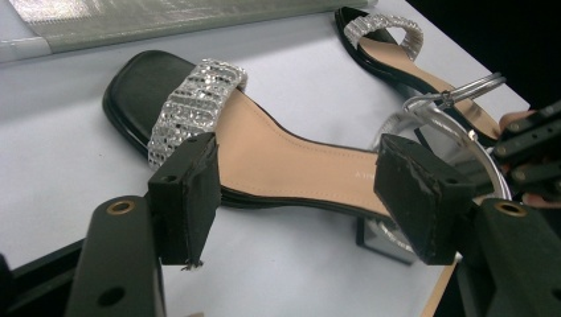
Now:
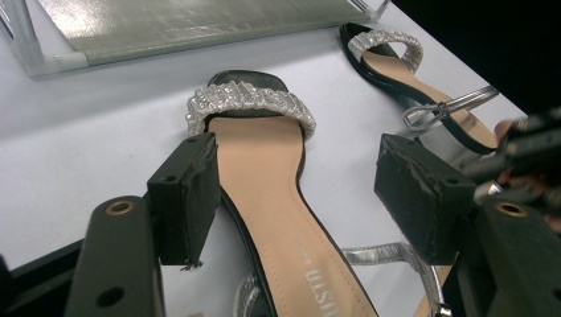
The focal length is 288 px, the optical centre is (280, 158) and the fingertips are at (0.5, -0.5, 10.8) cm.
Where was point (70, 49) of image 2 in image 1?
[30, 34]
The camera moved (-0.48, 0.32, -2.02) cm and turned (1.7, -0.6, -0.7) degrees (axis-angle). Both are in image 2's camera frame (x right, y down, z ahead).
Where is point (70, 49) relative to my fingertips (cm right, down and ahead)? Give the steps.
Match in image 1: (30, 34)
Lens distortion: small
Corrected for the turn = (30, 34) rotated by (-1.7, 0.6, 0.7) degrees = (40, 42)
Disparity in x = 40 − 70 = -30 px
Pixels from centre = 40 − 280 = -240 px
Depth = (focal length × move right − pixels from centre × move ahead) ÷ disparity = (288 × (-0.48) − (-240) × (-2.02)) ÷ (-30) = (-138.24 − 484.8) ÷ (-30) = -623.04 ÷ (-30) = 20.8 cm
Right of the camera ≈ -15.3 cm
Down from the camera ≈ -8.0 cm
Offset = (right, down, depth) − fingertips = (-15.3, -8.0, 20.8) − (0.5, -0.5, 10.8) = (-15.8, -7.5, 10.0) cm
Between the fingers? no
